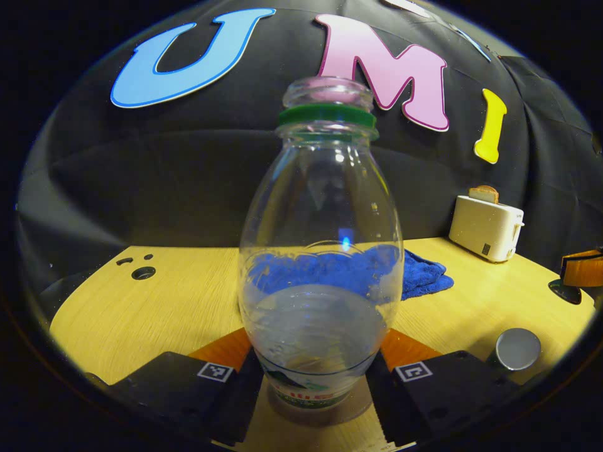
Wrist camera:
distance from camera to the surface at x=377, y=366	66mm
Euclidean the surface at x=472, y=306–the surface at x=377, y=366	301mm
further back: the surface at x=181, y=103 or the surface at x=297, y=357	the surface at x=181, y=103
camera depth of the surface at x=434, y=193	423mm
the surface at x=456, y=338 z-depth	165mm
